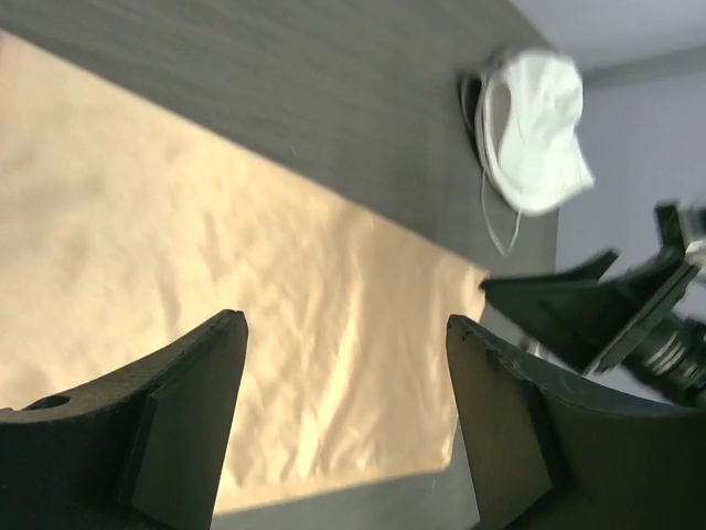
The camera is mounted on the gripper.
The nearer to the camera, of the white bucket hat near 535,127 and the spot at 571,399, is the spot at 571,399.
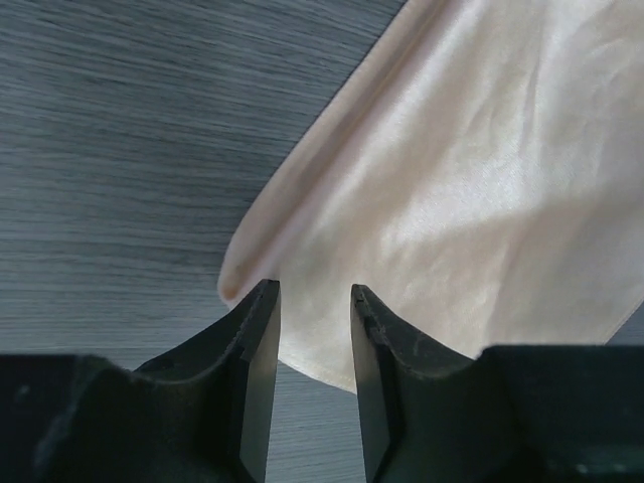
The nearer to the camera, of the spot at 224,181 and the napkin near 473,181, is the spot at 224,181.
